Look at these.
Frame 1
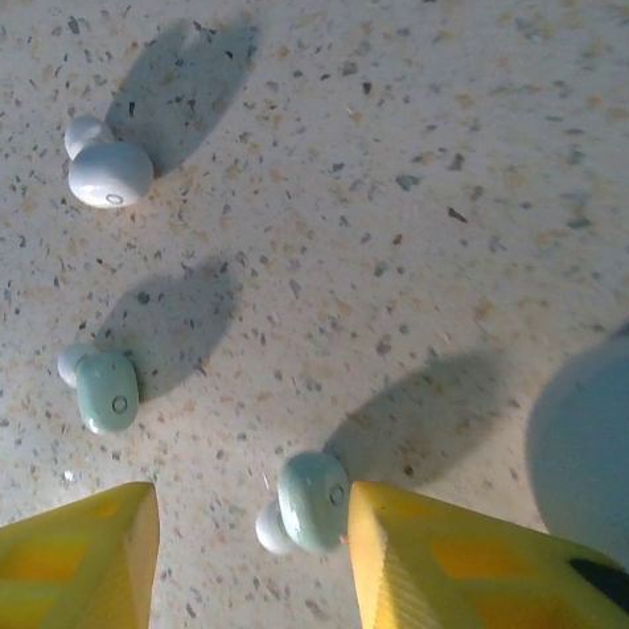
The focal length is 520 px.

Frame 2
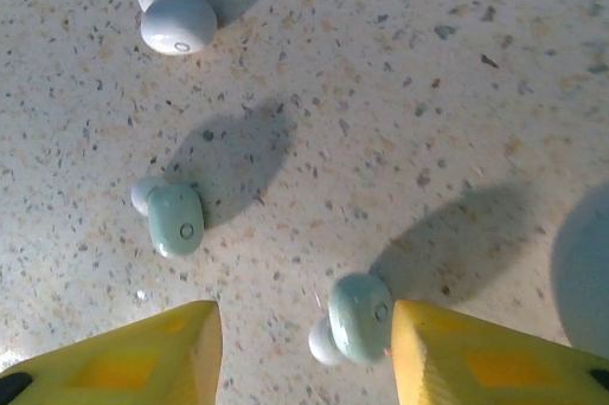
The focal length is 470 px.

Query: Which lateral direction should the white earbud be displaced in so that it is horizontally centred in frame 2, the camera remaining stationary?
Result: right
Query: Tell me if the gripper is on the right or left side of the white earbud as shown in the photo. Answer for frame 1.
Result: right
